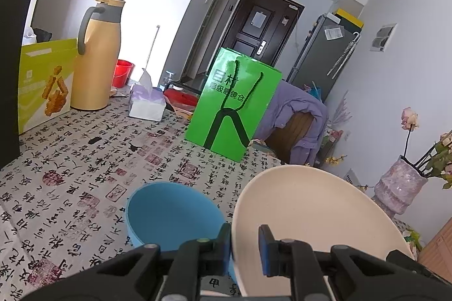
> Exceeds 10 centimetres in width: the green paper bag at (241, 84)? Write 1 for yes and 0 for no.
1
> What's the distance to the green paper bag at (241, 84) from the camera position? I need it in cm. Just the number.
60.8
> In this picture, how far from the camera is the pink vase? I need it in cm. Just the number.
64.6
